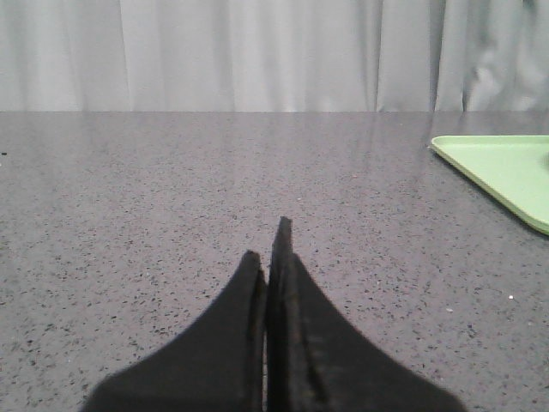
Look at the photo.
### Range to pixel (149, 106), in cm?
74.7 cm.

### please estimate depth for pixel (121, 280)
(in cm)
27.7 cm.

### Using depth, how far is pixel (149, 106) from pixel (63, 184), in cm?
34.6 cm.

### What's the range from the camera to pixel (395, 239), in cm?
33.2 cm.

### What depth does the camera see pixel (63, 184) at, in cm?
43.1 cm.

### What's the range from the camera to pixel (297, 25), in cm?
71.1 cm.

